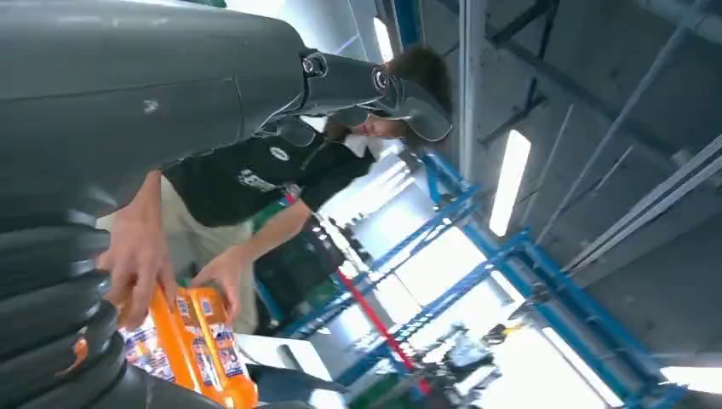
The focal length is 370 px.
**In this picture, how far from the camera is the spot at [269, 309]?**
In this image, the depth of the spot at [269, 309] is roughly 6.2 feet.

